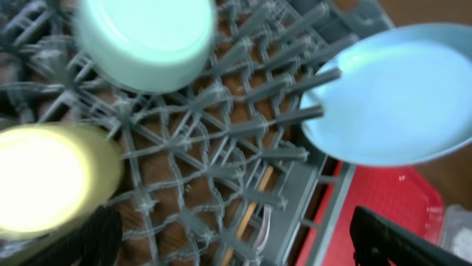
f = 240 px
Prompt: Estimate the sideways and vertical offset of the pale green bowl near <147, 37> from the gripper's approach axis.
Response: To line the gripper up with the pale green bowl near <147, 37> in its own frame, it should move 6.4 cm to the left and 5.9 cm up.

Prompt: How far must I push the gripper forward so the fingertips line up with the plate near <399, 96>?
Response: 17.3 cm along the approach axis.

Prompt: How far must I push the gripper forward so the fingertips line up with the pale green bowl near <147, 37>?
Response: 11.5 cm along the approach axis.

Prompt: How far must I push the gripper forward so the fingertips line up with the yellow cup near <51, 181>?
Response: 2.8 cm along the approach axis.

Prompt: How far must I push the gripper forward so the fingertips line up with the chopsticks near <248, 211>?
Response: 13.3 cm along the approach axis.

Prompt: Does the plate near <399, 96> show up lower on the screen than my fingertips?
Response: No.

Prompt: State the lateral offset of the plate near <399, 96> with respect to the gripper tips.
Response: For the plate near <399, 96>: 17.3 cm to the right.

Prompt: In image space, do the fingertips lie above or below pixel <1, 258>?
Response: In the 2D image, the fingertips are above pixel <1, 258>.

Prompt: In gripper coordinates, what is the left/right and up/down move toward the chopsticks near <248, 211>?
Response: To line the gripper up with the chopsticks near <248, 211> in its own frame, it should move 1.4 cm to the right and 12.5 cm down.

